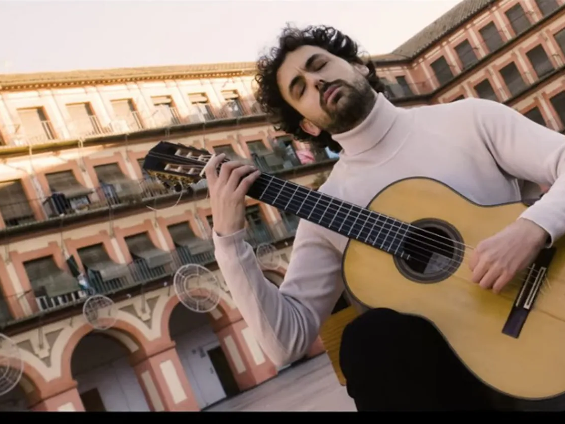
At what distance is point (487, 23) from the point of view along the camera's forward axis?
62.6 feet

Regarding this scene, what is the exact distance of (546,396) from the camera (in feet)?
3.68

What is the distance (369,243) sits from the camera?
1.42 meters

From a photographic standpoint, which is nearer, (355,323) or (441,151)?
(355,323)

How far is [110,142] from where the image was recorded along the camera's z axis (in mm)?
12607

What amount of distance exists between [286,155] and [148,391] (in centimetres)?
645

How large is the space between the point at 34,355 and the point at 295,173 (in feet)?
23.1

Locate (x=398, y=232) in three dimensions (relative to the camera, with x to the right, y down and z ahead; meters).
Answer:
(0.25, 0.04, 1.41)

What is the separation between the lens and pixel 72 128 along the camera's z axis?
1228cm

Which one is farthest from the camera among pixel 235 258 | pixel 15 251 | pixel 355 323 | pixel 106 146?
pixel 106 146

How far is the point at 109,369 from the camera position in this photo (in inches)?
474

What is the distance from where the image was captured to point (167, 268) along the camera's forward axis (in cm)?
1188

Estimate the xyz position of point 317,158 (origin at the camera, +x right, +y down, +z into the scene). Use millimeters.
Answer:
(819, -1273, 15315)

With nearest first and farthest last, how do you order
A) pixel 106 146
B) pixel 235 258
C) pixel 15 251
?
pixel 235 258 < pixel 15 251 < pixel 106 146

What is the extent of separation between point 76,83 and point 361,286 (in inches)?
481

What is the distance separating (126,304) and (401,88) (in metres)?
11.6

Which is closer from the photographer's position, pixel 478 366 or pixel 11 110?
pixel 478 366

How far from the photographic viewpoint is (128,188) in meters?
12.5

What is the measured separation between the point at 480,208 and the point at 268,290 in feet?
1.66

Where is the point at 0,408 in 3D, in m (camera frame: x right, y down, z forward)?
(-4.56, 3.18, 10.43)

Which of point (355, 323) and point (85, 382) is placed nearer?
point (355, 323)

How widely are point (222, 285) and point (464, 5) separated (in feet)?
44.5

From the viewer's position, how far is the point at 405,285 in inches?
52.9
